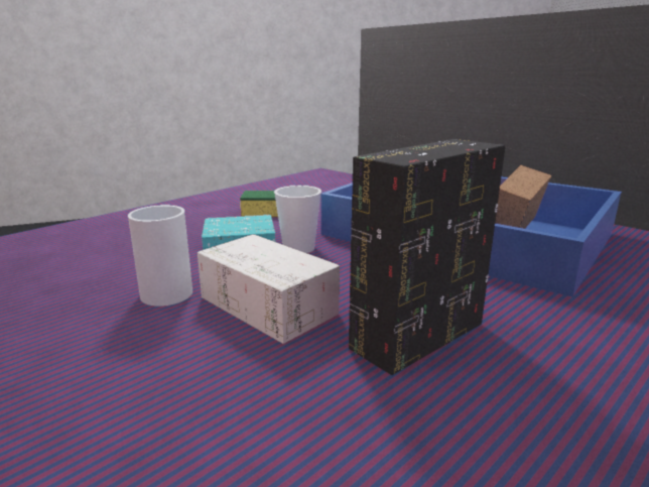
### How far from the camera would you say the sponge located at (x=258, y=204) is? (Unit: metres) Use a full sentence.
From the viewpoint of this photo, the sponge located at (x=258, y=204) is 0.937 metres away.

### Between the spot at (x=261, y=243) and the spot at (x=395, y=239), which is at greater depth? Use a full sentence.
Of the spot at (x=261, y=243) and the spot at (x=395, y=239), the one with the larger depth is the spot at (x=261, y=243).

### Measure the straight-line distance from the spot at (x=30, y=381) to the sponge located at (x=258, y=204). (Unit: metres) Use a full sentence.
A string stretched from the spot at (x=30, y=381) to the sponge located at (x=258, y=204) would measure 0.555 metres.

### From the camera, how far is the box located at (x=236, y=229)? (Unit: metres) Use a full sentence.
The box located at (x=236, y=229) is at a depth of 0.778 metres.

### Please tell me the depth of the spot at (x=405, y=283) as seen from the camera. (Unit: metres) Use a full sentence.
Relative to the camera, the spot at (x=405, y=283) sits at a depth of 0.441 metres.

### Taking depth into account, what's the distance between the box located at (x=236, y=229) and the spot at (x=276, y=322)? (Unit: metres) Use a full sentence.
The vector from the box located at (x=236, y=229) to the spot at (x=276, y=322) has a length of 0.299 metres.

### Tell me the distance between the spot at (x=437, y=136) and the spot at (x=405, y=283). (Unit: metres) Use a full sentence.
distance from the spot at (x=437, y=136) to the spot at (x=405, y=283) is roughly 0.954 metres

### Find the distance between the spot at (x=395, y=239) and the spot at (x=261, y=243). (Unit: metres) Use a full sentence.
The spot at (x=261, y=243) lies at a distance from the spot at (x=395, y=239) of about 0.249 metres.

